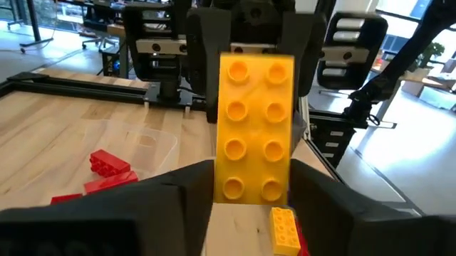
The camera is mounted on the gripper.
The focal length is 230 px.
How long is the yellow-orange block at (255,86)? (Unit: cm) 6.5 centimeters
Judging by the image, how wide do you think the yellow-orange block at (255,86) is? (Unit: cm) 3.2 centimeters
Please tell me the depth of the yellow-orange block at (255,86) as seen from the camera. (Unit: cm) 10.1 centimeters
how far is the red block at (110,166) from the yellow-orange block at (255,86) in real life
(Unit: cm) 31.7 centimeters
